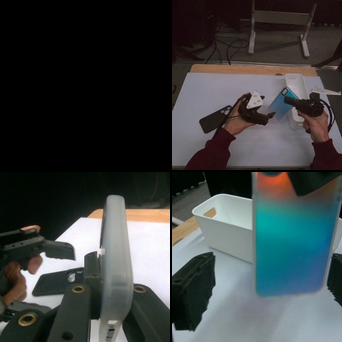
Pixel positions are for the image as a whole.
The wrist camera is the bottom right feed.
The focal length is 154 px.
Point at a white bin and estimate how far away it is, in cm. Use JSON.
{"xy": [224, 225], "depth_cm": 27.9}
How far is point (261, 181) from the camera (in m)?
0.110
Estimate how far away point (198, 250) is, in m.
0.369
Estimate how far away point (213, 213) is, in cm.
36.4
